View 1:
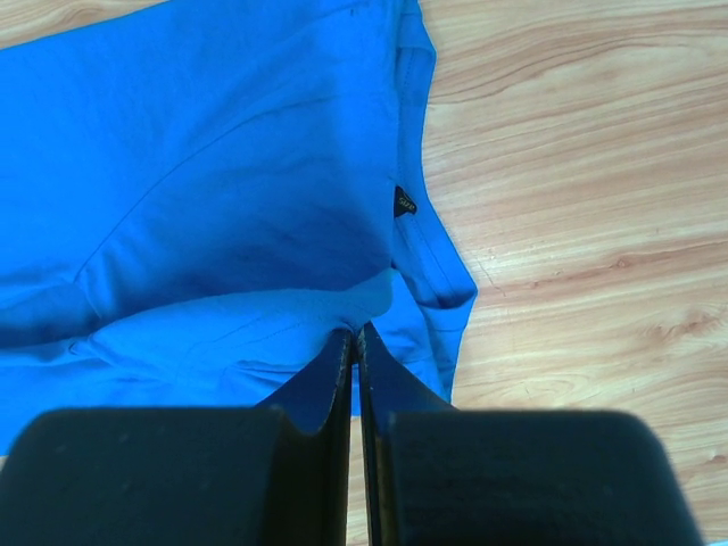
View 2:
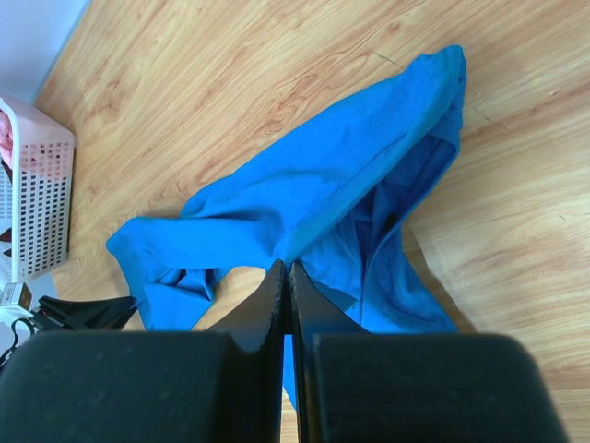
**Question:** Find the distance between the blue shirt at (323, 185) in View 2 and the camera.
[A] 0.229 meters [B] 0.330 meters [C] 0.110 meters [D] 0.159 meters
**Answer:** B

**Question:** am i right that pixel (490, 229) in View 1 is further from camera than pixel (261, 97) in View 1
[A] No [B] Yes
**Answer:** B

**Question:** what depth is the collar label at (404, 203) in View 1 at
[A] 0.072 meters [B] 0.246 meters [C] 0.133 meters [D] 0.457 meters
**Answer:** B

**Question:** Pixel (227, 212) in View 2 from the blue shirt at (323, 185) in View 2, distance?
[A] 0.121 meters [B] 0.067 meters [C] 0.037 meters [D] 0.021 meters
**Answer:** A

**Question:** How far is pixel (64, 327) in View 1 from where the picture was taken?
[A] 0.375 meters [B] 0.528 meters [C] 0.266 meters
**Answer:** C

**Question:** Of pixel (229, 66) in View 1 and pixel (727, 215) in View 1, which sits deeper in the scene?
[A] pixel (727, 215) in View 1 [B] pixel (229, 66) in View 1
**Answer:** A

